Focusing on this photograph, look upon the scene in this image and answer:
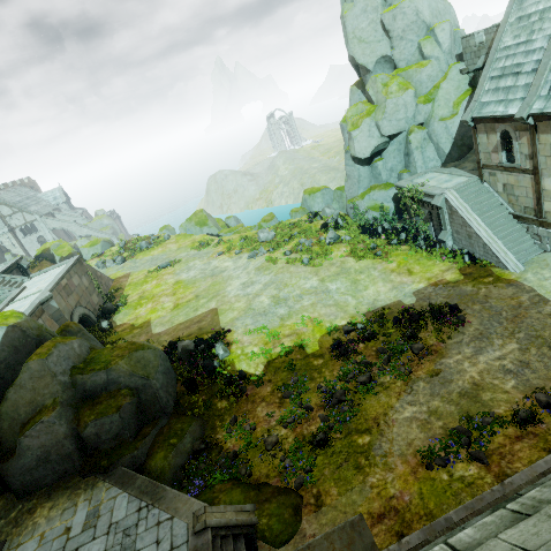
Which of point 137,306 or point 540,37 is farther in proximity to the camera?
point 137,306

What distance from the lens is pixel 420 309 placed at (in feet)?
64.0

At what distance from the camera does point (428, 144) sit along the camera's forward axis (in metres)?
26.5

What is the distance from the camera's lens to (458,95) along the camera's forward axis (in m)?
25.3

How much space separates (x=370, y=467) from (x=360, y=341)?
6585 millimetres

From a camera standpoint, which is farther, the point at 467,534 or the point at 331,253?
the point at 331,253

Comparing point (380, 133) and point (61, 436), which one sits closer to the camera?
point (61, 436)

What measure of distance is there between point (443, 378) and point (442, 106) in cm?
1992

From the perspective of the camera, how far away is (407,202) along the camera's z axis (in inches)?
1039

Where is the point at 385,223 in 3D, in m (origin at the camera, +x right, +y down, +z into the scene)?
(8.86, -4.28, 29.03)

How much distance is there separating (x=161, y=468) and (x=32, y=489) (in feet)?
19.0

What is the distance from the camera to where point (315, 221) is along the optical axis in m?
33.2

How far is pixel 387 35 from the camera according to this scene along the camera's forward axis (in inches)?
1057

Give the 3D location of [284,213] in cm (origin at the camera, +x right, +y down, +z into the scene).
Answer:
(178, -1201, 6986)

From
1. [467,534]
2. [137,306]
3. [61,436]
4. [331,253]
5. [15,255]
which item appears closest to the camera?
[467,534]

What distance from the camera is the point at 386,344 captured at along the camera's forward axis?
18.0 metres

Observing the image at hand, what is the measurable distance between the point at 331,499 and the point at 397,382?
5449 millimetres

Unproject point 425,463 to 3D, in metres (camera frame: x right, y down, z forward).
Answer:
(5.01, 6.19, 12.54)

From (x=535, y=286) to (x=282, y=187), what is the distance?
191 ft

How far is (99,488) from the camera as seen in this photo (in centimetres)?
1562

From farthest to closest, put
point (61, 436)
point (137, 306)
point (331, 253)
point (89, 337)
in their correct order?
point (137, 306), point (331, 253), point (89, 337), point (61, 436)

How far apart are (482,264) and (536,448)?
1187 cm

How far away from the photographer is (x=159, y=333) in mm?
25220
